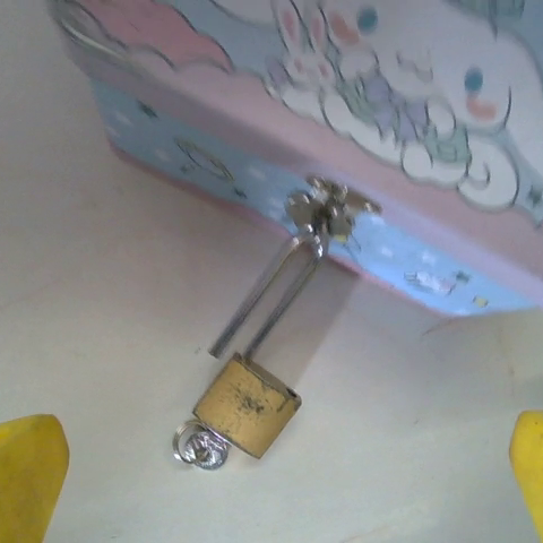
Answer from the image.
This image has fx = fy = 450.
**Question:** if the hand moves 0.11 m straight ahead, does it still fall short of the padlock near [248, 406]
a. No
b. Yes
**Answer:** a. No

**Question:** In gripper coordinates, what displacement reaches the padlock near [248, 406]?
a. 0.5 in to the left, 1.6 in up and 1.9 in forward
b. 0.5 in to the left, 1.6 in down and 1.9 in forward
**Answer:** b. 0.5 in to the left, 1.6 in down and 1.9 in forward

